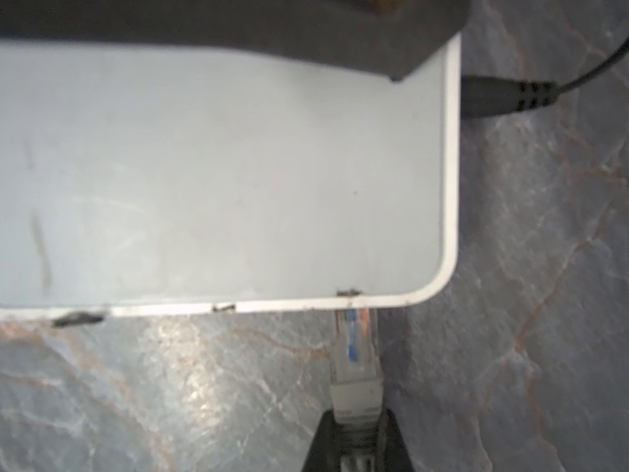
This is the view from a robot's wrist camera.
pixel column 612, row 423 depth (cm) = 8.9
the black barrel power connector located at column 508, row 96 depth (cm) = 7.1
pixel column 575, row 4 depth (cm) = 7.6
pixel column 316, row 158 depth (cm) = 6.7
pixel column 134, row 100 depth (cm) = 6.8
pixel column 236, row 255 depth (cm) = 7.0
